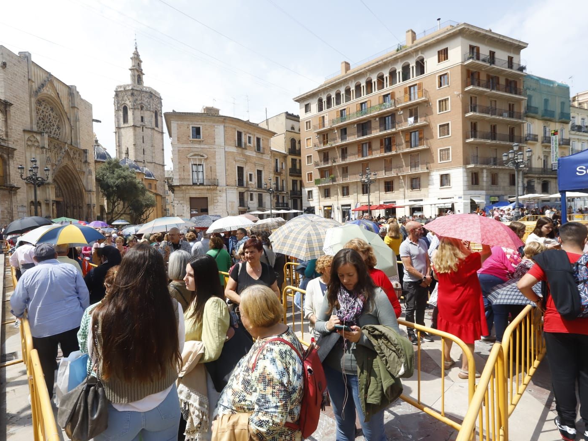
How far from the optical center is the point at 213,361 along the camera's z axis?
2.53 m

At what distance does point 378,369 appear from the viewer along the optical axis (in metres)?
2.32

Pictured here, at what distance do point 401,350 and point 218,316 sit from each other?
1.33m

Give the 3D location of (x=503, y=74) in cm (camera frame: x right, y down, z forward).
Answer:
(2082, -1454, 3405)

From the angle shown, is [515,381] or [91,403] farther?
[515,381]

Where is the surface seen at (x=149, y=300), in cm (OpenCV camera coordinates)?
(-81, 44, 183)

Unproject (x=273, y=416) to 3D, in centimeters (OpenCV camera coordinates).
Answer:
(-11, 102, 172)

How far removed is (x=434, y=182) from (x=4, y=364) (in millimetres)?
34990

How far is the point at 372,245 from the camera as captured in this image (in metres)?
4.21

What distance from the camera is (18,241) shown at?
6.80m

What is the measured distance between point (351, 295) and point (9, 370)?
5292 mm

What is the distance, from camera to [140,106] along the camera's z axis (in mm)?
58857

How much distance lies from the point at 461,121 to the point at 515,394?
109 ft

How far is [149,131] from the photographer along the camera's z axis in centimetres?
5996

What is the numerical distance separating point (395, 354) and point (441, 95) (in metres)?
36.0

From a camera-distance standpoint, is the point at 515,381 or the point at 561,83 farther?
the point at 561,83

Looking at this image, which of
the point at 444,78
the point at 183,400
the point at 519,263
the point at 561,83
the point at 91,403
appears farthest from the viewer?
the point at 561,83

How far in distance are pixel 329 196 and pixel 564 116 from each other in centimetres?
2828

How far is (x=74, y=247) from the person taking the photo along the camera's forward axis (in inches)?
317

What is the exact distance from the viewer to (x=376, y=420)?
247 cm

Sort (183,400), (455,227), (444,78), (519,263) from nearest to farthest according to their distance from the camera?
(183,400) < (455,227) < (519,263) < (444,78)

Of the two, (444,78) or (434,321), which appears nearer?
(434,321)

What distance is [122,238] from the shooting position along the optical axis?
9370 mm
